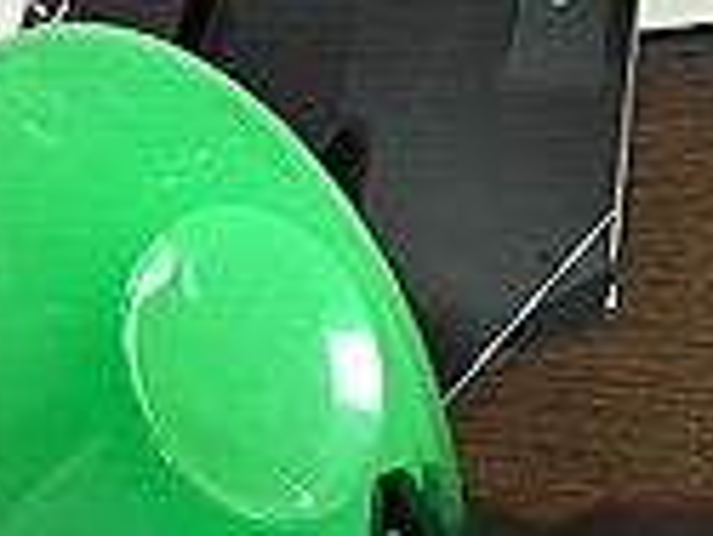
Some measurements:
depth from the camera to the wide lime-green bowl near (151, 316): 18.8cm
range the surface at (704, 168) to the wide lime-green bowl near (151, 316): 67.5cm
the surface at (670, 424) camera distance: 61.2cm
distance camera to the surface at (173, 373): 18.5cm
